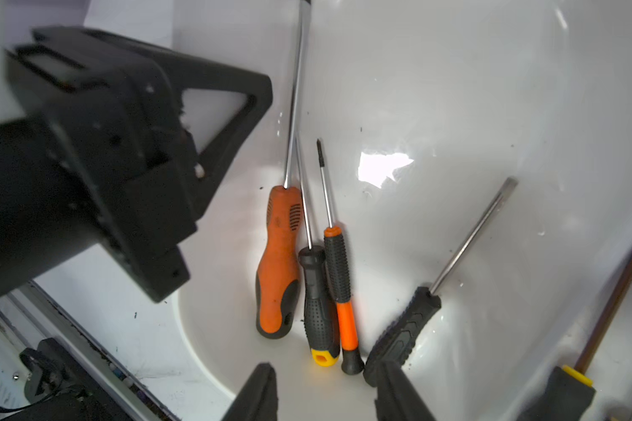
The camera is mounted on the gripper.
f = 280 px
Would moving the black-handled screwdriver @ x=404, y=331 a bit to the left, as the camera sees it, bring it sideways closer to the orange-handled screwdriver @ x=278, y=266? yes
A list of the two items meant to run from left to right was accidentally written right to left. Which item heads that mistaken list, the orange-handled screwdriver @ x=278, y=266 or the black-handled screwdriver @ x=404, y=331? the black-handled screwdriver
